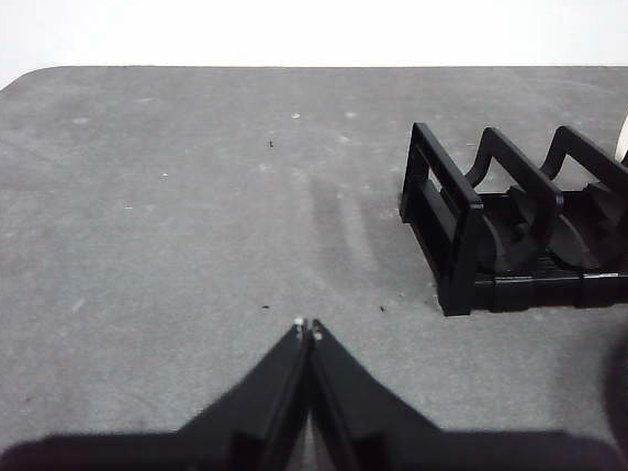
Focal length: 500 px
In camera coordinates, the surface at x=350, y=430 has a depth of 7.8 cm.
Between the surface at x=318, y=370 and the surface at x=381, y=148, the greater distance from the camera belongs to the surface at x=381, y=148.
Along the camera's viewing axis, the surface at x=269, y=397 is 8.9 cm out.
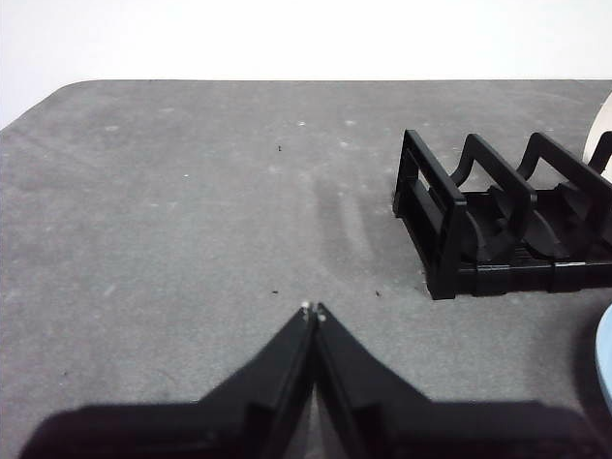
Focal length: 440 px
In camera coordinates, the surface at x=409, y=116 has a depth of 61.9 cm.
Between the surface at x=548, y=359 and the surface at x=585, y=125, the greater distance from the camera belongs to the surface at x=585, y=125.
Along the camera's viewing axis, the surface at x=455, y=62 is 77.3 cm out.
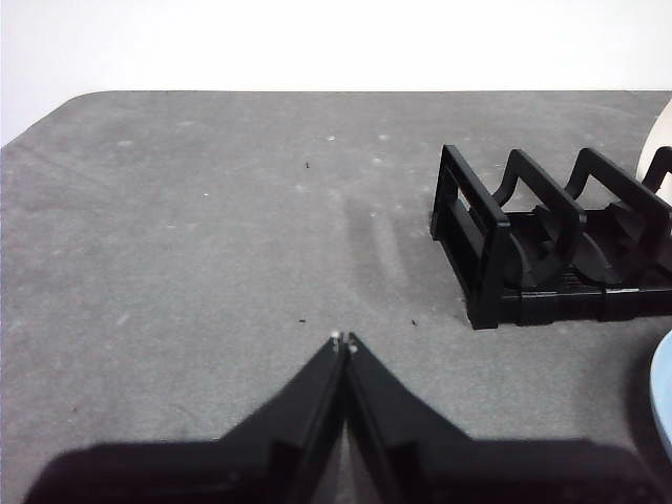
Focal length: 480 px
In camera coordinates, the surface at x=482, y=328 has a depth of 30.9 cm.
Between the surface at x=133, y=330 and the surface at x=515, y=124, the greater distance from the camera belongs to the surface at x=515, y=124.
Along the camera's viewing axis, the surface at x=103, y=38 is 70.8 cm out.
